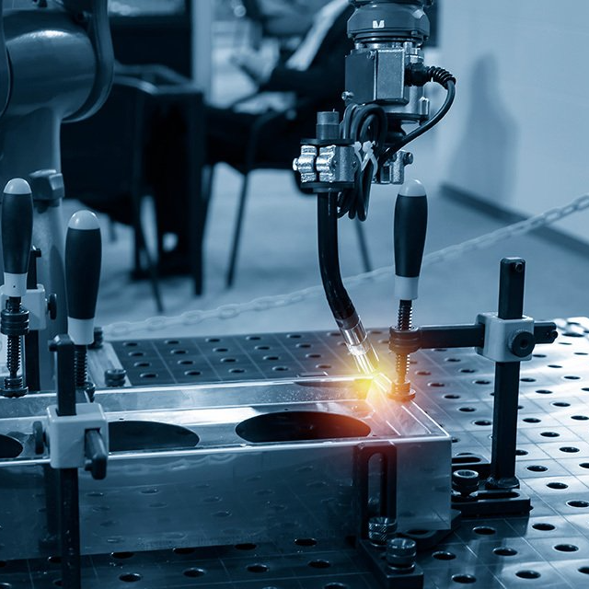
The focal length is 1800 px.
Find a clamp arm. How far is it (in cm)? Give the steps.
Position in the image: (456, 336)
Opposite edges: (390, 340), (556, 330)
Size in the image = sqrt((556 - 390)**2 + (340 - 330)**2) = 166 px
Physical size ~ 17.2 cm
Depth = focal length * physical size / size in the image = 1800 * 17.2 / 166 = 186.5 cm
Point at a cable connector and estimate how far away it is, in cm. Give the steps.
Position in the image: (428, 75)
Opposite edges: (405, 73), (456, 78)
Size in the image = sqrt((456 - 405)**2 + (78 - 73)**2) = 51 px
Physical size ~ 5.0 cm
Depth = focal length * physical size / size in the image = 1800 * 5.0 / 51 = 176.5 cm
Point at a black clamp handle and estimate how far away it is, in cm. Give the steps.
Position in the image: (82, 274)
Opposite edges: (80, 344), (84, 211)
Size in the image = sqrt((84 - 80)**2 + (344 - 211)**2) = 133 px
Physical size ~ 12.4 cm
Depth = focal length * physical size / size in the image = 1800 * 12.4 / 133 = 167.8 cm
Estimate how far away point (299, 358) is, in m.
2.367
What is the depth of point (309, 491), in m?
1.730
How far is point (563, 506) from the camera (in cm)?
184.6
